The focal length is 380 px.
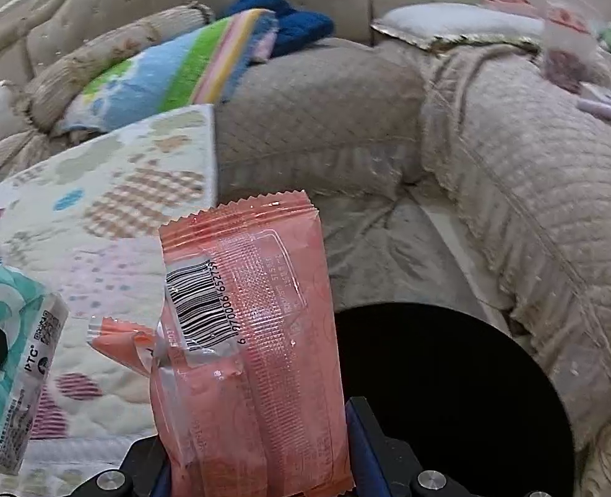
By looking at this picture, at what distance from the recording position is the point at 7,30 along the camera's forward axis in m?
1.196

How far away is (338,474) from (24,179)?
63.9 centimetres

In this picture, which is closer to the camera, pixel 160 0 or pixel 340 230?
pixel 340 230

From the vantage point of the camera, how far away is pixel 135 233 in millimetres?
304

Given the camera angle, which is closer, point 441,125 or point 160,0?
point 441,125

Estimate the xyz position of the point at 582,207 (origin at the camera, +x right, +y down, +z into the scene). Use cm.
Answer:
(43.7, -8.4, 48.5)

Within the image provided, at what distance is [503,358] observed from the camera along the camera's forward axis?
0.669ft

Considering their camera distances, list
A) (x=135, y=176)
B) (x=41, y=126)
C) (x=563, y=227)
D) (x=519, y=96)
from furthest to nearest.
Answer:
(x=41, y=126)
(x=519, y=96)
(x=563, y=227)
(x=135, y=176)

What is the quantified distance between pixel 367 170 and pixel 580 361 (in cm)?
79.1

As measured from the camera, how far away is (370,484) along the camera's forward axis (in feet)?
0.250

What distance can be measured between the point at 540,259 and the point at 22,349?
2.367 feet

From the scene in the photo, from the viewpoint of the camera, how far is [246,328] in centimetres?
8.8

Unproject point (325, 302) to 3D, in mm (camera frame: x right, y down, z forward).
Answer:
(5, 14, 101)

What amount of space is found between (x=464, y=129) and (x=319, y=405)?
0.939 m

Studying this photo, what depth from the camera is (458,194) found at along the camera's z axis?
967 mm

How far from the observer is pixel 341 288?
896mm

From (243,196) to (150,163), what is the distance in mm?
720

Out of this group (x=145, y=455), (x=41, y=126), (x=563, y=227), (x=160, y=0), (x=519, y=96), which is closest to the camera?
(x=145, y=455)

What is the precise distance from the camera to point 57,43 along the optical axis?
1222mm

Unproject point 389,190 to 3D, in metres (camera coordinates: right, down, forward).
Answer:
(0.250, -0.176, 1.120)

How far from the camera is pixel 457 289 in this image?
853 millimetres

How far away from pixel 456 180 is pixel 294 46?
0.642 meters

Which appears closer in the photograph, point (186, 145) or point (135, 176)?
point (135, 176)
